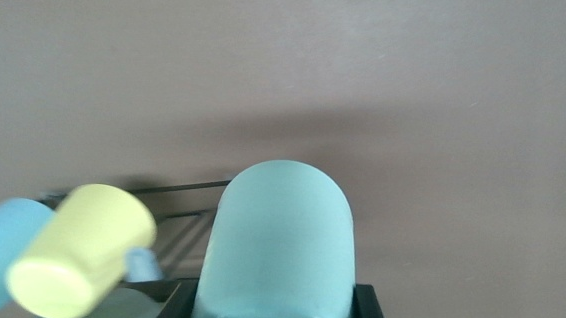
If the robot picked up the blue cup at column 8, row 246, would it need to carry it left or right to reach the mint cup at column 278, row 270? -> Right.
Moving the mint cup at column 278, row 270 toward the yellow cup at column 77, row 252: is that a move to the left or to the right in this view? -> Left.
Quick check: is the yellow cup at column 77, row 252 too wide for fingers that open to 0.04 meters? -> Yes.
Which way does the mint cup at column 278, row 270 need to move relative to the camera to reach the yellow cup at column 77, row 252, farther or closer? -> Farther.
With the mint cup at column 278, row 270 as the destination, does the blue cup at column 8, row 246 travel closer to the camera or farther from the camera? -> Closer.
